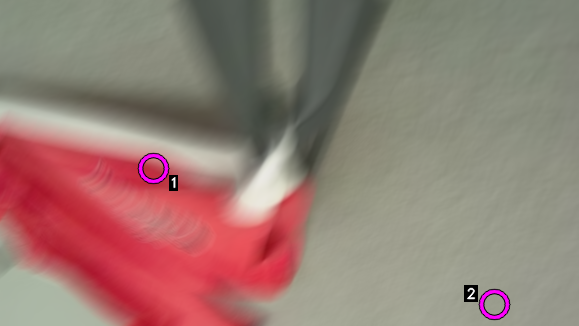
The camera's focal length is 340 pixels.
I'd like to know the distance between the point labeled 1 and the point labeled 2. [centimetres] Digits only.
18.2
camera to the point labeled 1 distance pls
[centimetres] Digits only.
16.8
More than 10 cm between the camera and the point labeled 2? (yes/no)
yes
